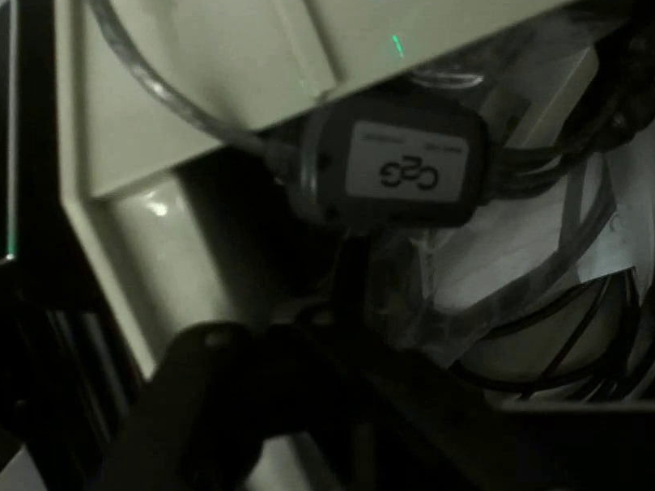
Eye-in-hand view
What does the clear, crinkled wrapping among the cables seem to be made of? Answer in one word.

Plastic

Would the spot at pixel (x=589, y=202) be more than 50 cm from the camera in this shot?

no

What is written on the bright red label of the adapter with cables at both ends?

The label isn't red; it is pale grey or white and reads C2G.

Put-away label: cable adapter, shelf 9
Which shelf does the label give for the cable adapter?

The label says the cable adapter goes on shelf 9.

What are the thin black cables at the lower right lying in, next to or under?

Next to the clear plastic wrapping

